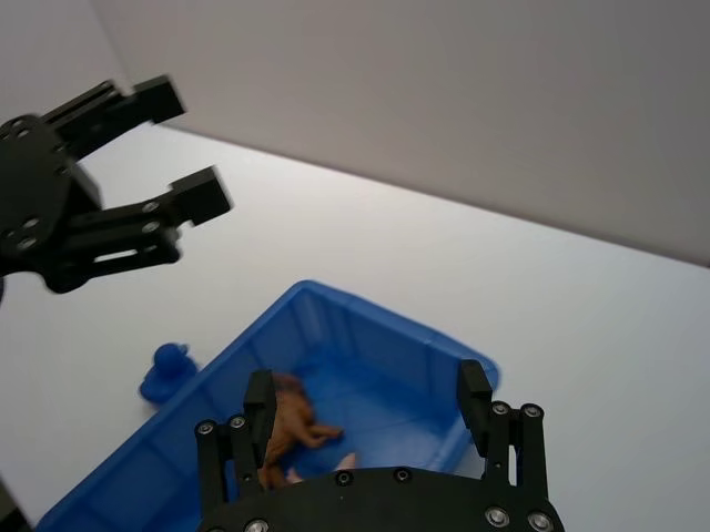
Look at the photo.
<question>Camera-wise, the brown doll near column 291, row 416 or point column 287, row 192, which is closer?</question>
<answer>The brown doll near column 291, row 416</answer>
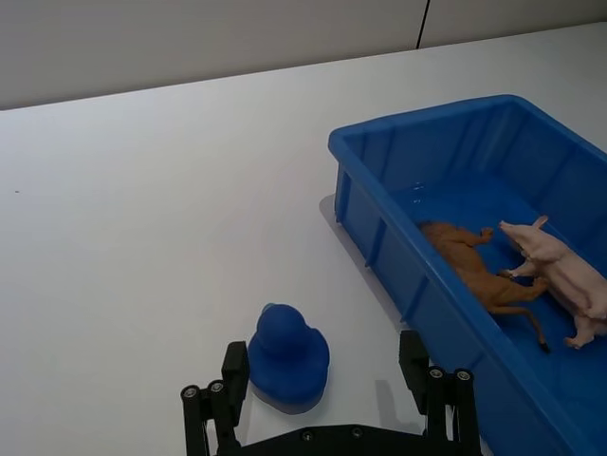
<question>Camera-wise, the blue toy near column 286, row 352 or point column 70, row 238, which is closer?</question>
<answer>The blue toy near column 286, row 352</answer>
